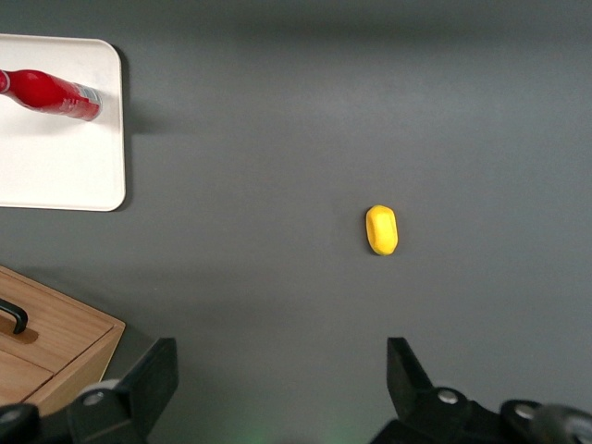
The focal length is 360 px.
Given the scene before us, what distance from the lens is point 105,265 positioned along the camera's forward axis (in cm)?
60.9

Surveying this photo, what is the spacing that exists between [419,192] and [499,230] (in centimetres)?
15.6

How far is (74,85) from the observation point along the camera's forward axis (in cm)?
51.2

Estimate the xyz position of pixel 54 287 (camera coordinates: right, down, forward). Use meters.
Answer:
(-0.429, 0.113, 0.615)

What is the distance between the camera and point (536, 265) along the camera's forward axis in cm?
61.5

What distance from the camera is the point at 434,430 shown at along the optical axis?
79 millimetres

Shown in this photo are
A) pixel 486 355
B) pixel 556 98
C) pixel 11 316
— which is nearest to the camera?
pixel 11 316

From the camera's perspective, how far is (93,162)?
22.81 inches

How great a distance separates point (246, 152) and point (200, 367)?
39.4 centimetres

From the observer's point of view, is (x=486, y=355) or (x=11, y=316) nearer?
(x=11, y=316)

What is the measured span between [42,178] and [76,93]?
6.74 inches

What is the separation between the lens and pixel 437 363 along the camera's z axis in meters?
0.645

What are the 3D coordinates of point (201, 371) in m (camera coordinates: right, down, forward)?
(-0.180, 0.271, 0.644)

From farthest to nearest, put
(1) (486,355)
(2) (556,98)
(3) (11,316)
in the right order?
(1) (486,355), (2) (556,98), (3) (11,316)

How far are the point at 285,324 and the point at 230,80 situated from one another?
0.419m

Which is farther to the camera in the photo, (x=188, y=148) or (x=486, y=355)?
(x=486, y=355)

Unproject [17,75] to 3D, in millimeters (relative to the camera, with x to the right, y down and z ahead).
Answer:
(-346, -180, 431)

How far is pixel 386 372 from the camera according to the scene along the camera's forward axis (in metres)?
0.647

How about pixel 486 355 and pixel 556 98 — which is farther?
pixel 486 355

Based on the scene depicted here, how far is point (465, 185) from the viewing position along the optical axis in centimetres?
59.1

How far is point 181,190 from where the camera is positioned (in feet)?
1.931

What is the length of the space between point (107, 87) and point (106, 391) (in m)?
0.585

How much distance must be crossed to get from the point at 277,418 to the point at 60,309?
0.422m
